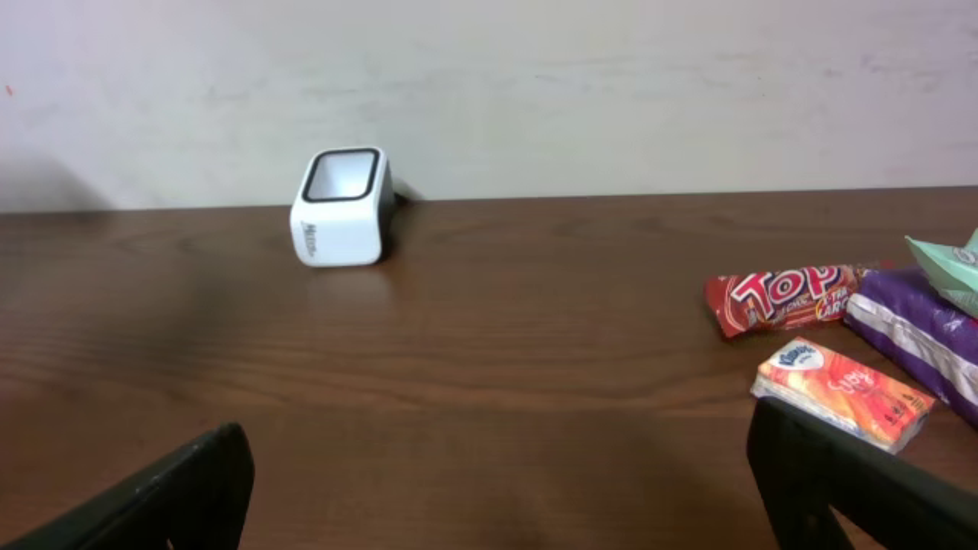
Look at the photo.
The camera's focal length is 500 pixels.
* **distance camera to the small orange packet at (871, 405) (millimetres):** 264
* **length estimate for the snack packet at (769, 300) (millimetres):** 105
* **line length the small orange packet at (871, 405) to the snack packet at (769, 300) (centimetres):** 9.8
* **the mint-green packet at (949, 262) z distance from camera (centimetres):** 27.8
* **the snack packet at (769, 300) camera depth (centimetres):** 34.6
